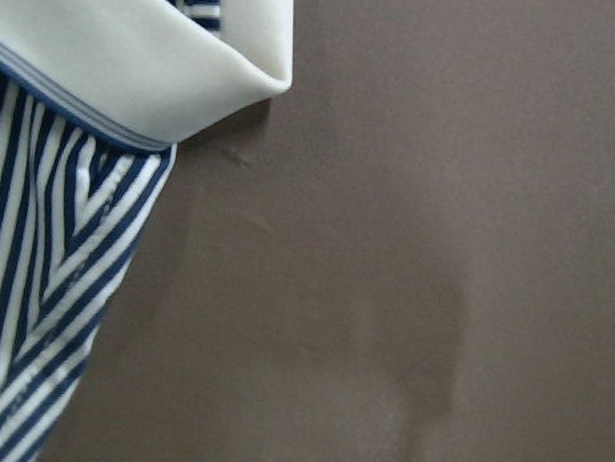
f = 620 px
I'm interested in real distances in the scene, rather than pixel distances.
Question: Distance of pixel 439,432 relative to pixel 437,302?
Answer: 41mm or so.

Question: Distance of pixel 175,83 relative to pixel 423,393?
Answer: 118mm or so.

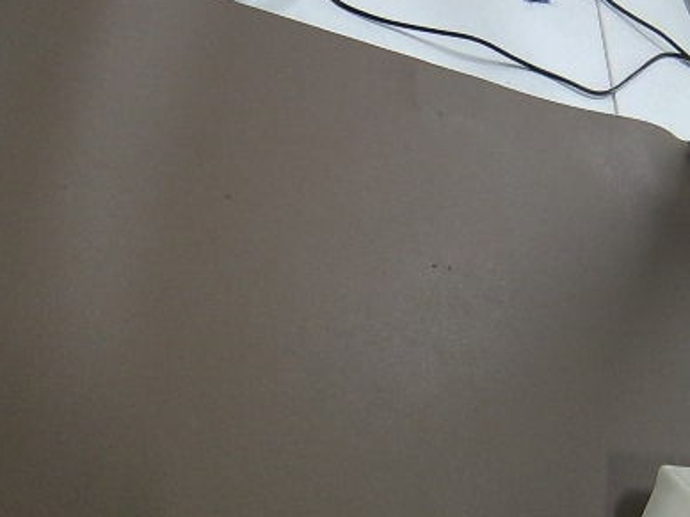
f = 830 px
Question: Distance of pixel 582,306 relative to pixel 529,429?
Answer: 72mm or so.

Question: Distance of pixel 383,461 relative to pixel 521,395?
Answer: 70mm or so.

